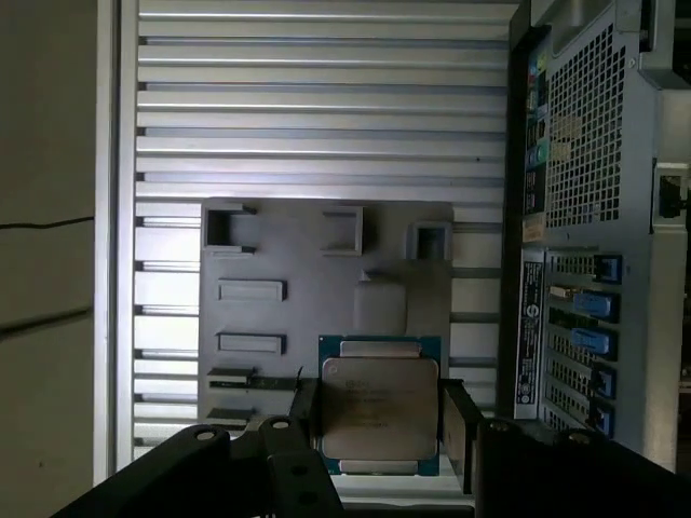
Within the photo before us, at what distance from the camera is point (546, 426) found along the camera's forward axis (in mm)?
338

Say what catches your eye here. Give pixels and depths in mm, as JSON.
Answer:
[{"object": "grey tray", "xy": [323, 282], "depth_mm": 369}, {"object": "cpu", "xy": [377, 404], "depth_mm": 156}]

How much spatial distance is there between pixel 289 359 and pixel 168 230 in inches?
6.18

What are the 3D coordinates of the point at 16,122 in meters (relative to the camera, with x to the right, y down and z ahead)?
(-0.935, -0.403, 1.197)

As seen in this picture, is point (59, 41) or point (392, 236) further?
point (59, 41)

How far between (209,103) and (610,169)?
0.314m

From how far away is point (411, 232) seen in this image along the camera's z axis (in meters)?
0.336

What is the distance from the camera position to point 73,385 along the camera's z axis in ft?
4.027

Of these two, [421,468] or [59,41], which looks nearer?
[421,468]

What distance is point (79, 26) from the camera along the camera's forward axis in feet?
3.911

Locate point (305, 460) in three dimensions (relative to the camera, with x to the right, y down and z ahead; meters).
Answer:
(-0.009, 0.043, 0.093)

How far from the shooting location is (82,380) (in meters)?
1.226

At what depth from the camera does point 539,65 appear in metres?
0.327

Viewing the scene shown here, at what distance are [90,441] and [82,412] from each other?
0.091m

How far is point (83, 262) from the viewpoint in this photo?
120.6 centimetres

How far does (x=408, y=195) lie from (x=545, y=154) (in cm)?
11.2

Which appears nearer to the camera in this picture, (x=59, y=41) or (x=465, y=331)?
(x=465, y=331)

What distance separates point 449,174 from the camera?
371 millimetres
